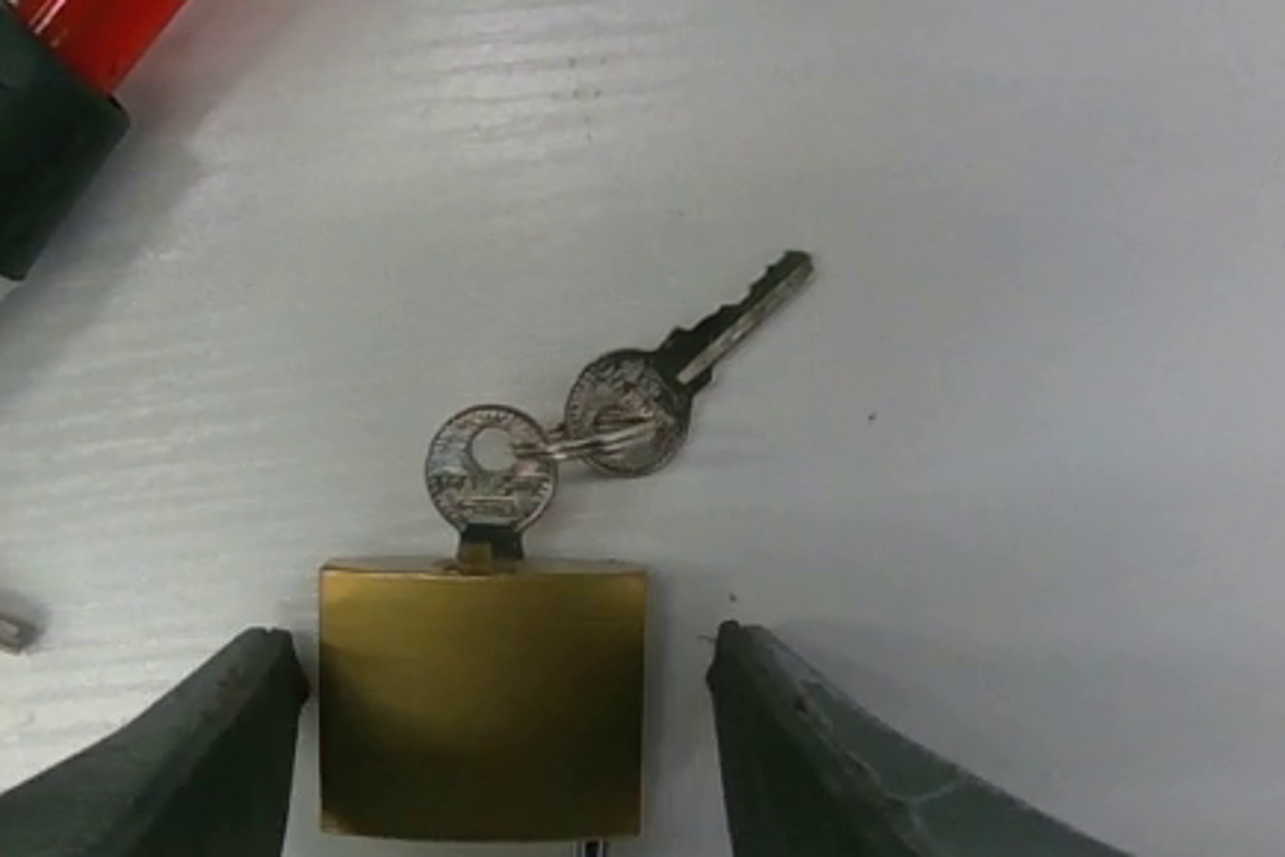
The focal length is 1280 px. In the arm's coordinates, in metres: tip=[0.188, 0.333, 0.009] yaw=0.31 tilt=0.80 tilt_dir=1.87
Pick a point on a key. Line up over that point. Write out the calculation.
Key: at (633, 391)
Going straight down, the gripper lands at: (506, 650)
Error right in the picture: about 0.015 m
Error up in the picture: about 0.031 m
Picture right, in the arm's axes = (cos(yaw), sin(yaw)) = (cos(0.31), sin(0.31)) = (0.952, 0.305)
Picture up, in the arm's axes = (-sin(yaw), cos(yaw)) = (-0.305, 0.952)
Move = error right * picture right + error up * picture up = 0.015 * (0.952, 0.305) + 0.031 * (-0.305, 0.952) = (0.005, 0.034) m
New position = tip + move = (0.188, 0.333) + (0.005, 0.034) = (0.193, 0.367) m
Length of the move = sqrt(0.005^2 + 0.034^2) = 0.034 m
Lined up before the move (within 0.02 m)? 0.034 >= 0.02, so no
